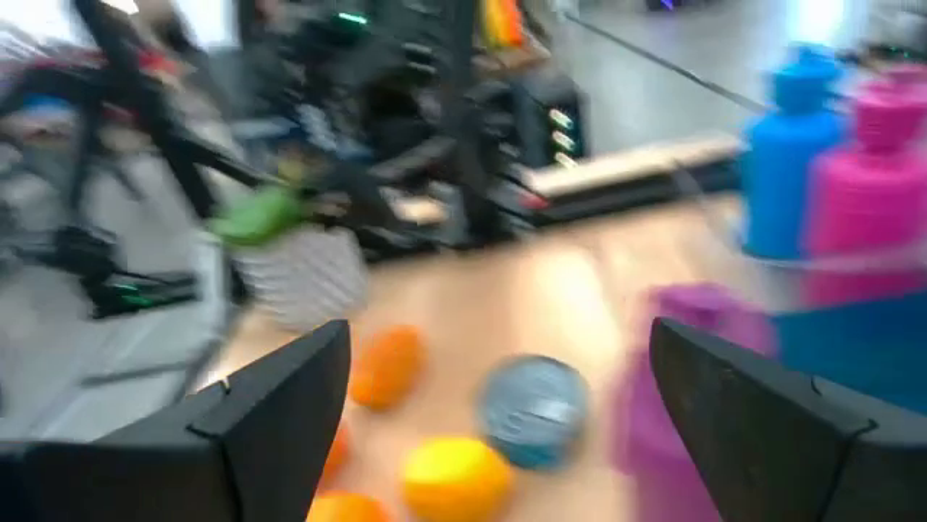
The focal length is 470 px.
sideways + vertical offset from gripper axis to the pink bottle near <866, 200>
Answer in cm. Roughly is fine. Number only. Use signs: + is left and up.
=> -27, -2
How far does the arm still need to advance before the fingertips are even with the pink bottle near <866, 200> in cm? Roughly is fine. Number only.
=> 22
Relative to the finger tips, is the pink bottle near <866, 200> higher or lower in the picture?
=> higher
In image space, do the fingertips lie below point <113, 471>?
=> no
